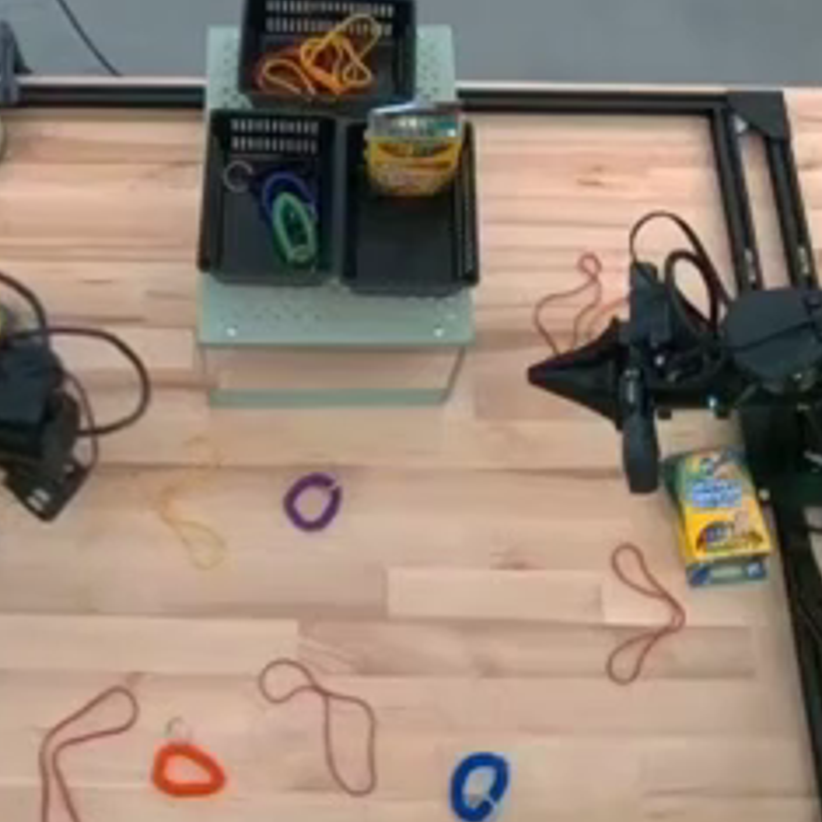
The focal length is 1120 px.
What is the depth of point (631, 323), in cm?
78.2
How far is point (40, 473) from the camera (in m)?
0.92
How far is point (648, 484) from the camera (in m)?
0.79
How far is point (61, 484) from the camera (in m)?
0.92
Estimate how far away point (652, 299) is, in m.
0.78
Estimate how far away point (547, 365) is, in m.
0.87
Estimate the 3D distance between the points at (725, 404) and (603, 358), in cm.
9.5
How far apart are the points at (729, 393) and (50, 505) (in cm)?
53.5
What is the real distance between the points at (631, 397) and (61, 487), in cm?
45.8
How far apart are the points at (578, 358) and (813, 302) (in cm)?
18.8
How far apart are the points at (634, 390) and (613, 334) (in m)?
0.04
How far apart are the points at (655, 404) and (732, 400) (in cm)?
5.3
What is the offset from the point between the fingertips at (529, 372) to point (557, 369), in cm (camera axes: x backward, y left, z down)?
0.6, -2.1, -0.3
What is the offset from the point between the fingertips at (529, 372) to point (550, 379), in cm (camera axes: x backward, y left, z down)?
1.9, -1.2, 0.3
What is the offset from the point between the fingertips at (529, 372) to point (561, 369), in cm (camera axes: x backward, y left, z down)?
0.6, -2.3, -0.3
